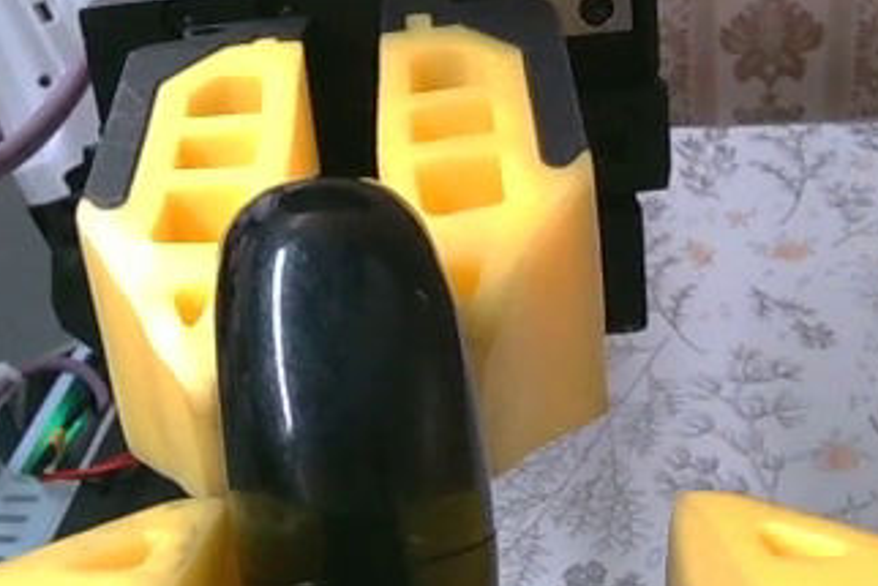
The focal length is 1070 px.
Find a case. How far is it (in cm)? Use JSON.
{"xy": [353, 497], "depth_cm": 8.0}
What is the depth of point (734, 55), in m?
0.73
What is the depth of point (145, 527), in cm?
8.4
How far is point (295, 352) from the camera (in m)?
0.08
